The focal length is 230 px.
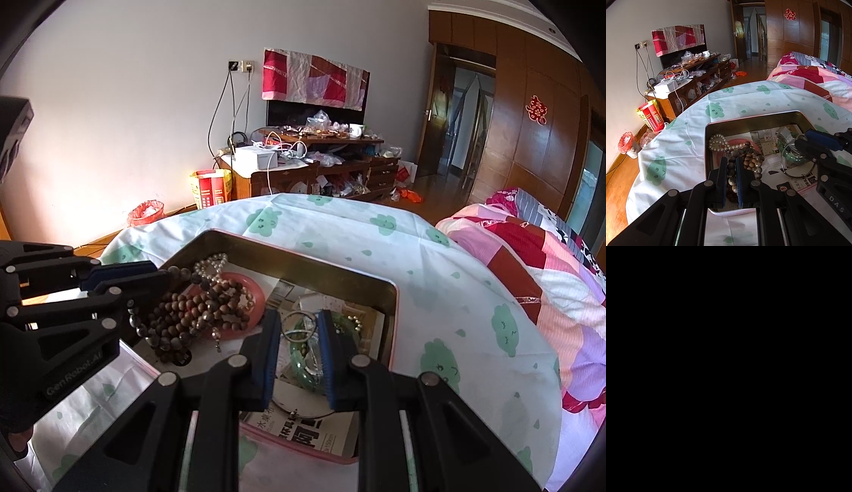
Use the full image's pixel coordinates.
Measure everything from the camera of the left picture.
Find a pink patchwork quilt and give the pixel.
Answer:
[549, 265]

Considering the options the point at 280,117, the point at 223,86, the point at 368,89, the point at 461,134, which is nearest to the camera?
the point at 223,86

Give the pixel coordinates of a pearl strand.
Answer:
(212, 265)

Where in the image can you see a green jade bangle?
(303, 367)

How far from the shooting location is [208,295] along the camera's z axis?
0.570 ft

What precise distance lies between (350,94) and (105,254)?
1.838m

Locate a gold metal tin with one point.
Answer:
(392,313)

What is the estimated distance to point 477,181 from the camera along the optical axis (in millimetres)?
2117

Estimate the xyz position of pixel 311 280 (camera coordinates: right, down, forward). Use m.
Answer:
(0.016, 0.022, 0.223)

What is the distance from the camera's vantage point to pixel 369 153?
160.9 centimetres

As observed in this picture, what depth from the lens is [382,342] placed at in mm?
183

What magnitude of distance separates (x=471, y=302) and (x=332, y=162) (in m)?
1.307

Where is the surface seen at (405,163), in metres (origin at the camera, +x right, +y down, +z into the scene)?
(1.254, -1.078, 2.288)

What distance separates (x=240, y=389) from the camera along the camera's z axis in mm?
66

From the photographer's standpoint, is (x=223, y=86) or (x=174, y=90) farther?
(x=223, y=86)

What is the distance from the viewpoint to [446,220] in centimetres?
68.8

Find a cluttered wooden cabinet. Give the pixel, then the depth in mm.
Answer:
(314, 170), 1317 mm

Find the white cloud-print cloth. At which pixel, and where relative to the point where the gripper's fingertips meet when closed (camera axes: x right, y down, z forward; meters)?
(435,273), offset (0.178, -0.017, 0.130)

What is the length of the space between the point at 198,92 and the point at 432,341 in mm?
1526

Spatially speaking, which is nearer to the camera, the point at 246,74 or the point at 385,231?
the point at 385,231

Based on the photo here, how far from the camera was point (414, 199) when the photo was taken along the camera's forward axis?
80.19 inches

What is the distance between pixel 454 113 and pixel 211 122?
380.5 cm

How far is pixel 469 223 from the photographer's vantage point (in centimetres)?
48.9
